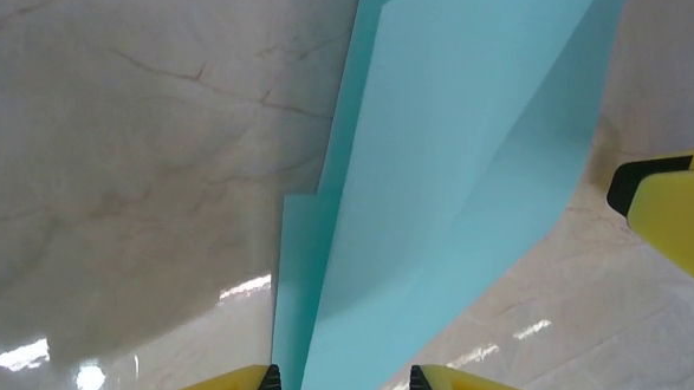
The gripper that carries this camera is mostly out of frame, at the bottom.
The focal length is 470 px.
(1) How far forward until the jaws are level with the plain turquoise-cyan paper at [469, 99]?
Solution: 5.8 centimetres
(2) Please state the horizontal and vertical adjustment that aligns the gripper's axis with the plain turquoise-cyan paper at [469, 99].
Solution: 3.4 centimetres right, 4.5 centimetres up
